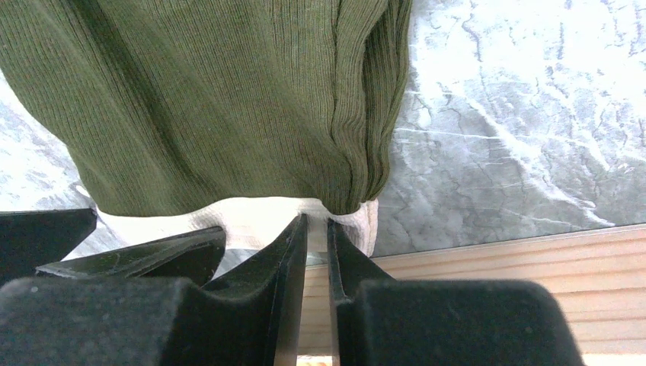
The green fabric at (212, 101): how far in front of the fingers, along the direction the hand points? Answer in a sentence.
=> To be level with the green fabric, the gripper must still advance 0.013 m.
Sideways, where's the green fabric compared to the fingertips? Answer in a sentence.
=> To line the gripper up with the green fabric, it needs to move 0.035 m to the left.
